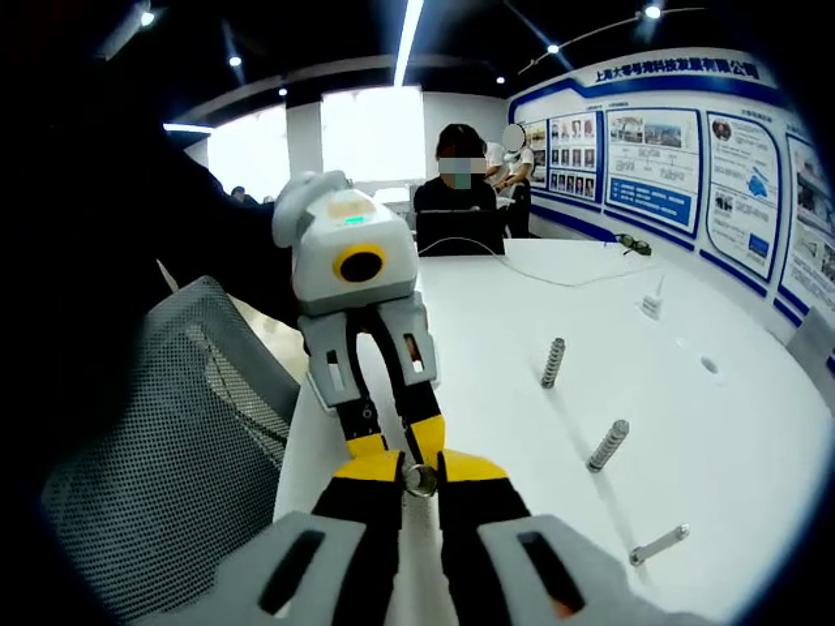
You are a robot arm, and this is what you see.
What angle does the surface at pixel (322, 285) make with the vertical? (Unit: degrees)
27
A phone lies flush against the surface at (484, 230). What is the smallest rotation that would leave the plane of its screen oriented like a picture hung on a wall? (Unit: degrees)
9
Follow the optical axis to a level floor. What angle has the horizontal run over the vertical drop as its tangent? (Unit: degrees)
61
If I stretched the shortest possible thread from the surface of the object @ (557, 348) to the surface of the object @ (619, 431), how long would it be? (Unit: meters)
0.10
